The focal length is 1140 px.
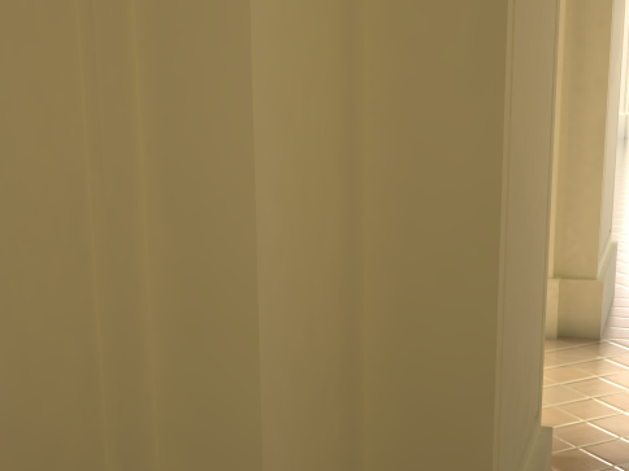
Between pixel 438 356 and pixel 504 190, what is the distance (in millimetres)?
595

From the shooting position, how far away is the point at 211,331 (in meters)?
2.93

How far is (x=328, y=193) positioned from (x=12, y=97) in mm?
1203

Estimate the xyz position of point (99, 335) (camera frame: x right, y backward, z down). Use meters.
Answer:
(-0.53, -2.79, 0.25)

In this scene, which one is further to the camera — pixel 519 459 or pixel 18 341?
pixel 519 459

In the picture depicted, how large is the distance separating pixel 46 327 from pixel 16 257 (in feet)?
0.67

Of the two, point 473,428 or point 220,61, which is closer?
point 220,61

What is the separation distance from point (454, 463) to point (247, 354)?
49.0 inches

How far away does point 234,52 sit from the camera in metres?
2.76

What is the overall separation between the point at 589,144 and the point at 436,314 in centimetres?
450

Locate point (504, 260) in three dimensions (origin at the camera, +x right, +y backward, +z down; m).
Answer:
(0.64, -3.82, 0.09)

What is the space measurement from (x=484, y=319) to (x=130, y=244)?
1367 millimetres

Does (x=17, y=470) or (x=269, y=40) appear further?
(x=269, y=40)

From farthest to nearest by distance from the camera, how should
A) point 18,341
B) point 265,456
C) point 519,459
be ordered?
1. point 519,459
2. point 265,456
3. point 18,341

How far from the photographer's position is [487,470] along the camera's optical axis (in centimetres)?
382

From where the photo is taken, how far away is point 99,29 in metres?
2.66

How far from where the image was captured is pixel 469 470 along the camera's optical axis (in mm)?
3842

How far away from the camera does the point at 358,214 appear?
3710 millimetres

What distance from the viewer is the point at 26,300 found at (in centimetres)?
248

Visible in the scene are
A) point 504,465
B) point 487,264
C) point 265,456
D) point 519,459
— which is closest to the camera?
point 265,456

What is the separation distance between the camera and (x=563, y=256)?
320 inches

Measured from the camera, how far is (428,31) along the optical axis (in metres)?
3.61

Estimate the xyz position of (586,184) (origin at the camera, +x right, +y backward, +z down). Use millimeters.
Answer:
(1898, -7981, -347)
